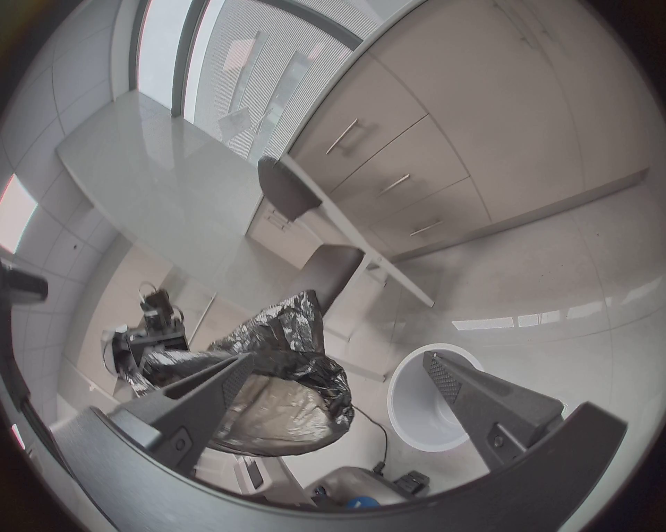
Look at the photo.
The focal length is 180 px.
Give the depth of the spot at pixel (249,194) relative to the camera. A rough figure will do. Roughly 127 centimeters.
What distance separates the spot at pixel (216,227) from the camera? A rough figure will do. Approximately 109 centimeters.
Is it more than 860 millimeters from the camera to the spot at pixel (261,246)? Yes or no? Yes.
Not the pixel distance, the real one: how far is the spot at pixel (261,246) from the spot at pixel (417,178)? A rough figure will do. Roughly 110 centimeters.
